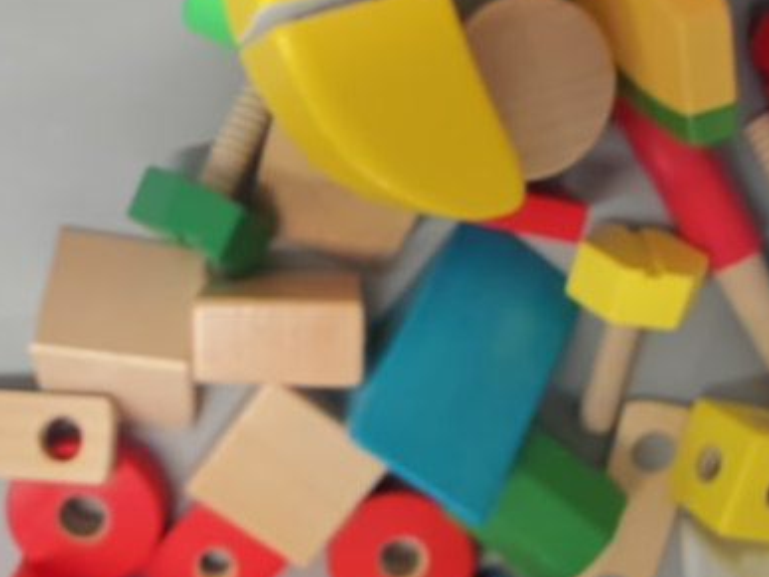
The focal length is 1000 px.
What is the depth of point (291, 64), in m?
0.203
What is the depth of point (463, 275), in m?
0.280
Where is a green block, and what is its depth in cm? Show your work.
Position in the image: (553, 520)
Endpoints: (512, 571), (585, 464)
Span in pixels = sqrt((585 - 512)**2 + (571 - 464)**2) = 130 px
Physical span ~ 3.8 cm
Depth = focal length * physical span / span in pixels = 1000 * 3.8 / 130 = 29.2 cm
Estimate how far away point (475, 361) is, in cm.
27.3
